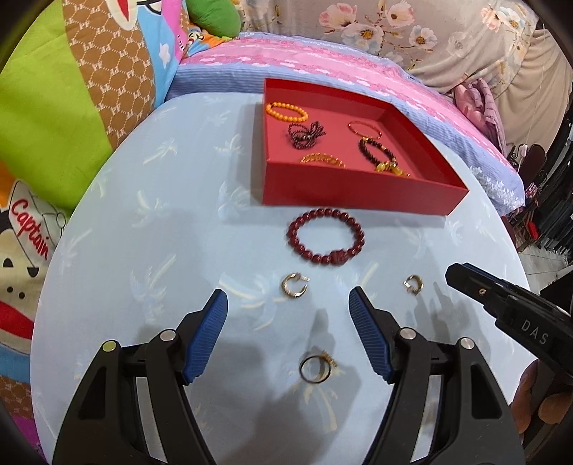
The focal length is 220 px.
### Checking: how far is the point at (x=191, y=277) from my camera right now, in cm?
Its depth is about 14.6 cm.

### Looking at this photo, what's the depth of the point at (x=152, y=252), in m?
Roughly 0.151 m from the viewpoint.

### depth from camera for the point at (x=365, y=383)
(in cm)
Around 12.0 cm.

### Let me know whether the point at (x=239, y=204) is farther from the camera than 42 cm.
no

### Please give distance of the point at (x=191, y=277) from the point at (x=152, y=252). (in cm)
It comes to 4.1 cm.

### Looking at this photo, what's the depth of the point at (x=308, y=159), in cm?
The depth is 23.9 cm.

